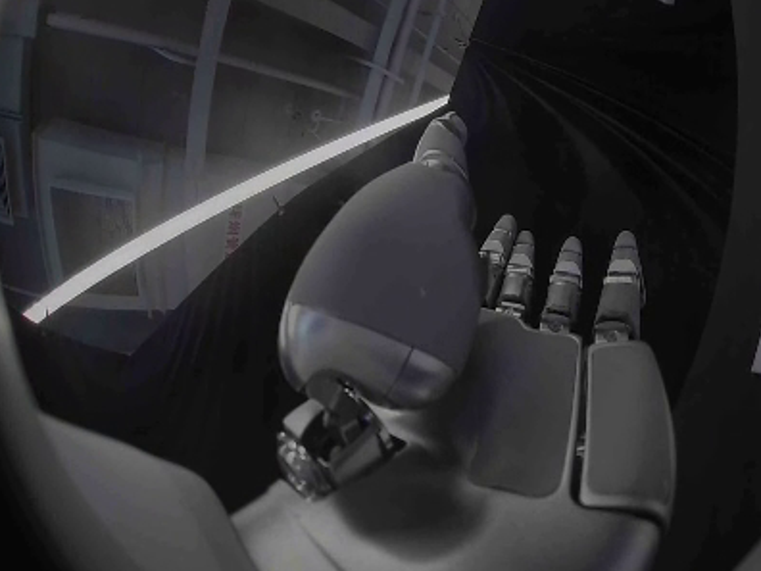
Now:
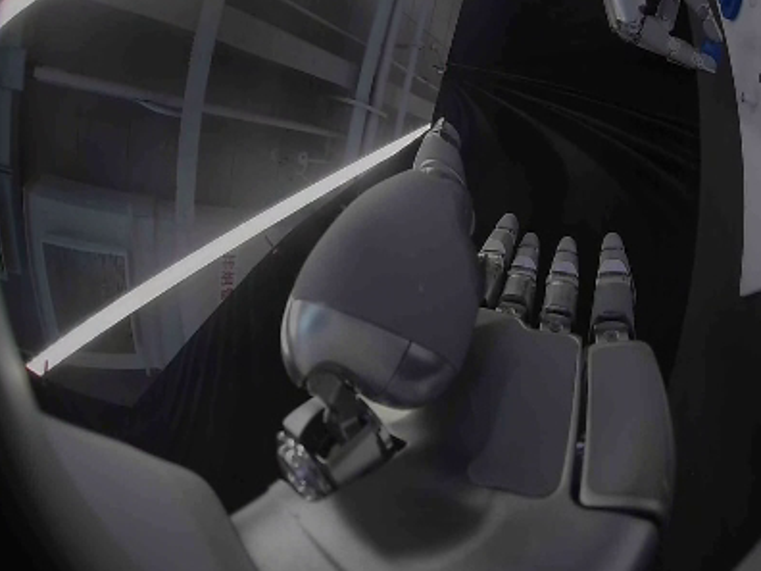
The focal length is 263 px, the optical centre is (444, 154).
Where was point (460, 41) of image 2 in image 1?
[486, 17]
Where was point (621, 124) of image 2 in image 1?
[645, 132]
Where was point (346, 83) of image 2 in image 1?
[365, 45]
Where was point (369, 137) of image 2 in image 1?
[385, 102]
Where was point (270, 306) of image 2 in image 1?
[272, 270]
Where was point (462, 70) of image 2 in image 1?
[485, 47]
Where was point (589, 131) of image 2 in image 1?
[611, 134]
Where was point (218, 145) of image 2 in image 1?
[231, 96]
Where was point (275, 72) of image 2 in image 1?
[293, 27]
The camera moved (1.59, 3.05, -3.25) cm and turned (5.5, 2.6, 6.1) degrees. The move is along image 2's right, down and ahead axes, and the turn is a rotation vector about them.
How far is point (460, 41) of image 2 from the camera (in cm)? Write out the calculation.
In image 1: (486, 17)
Lens distortion: too large to triangulate
Depth by eye ≈ 144.8 cm
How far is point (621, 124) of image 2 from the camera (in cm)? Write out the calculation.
In image 1: (645, 132)
Lens distortion: too large to triangulate
Depth by eye ≈ 86.9 cm
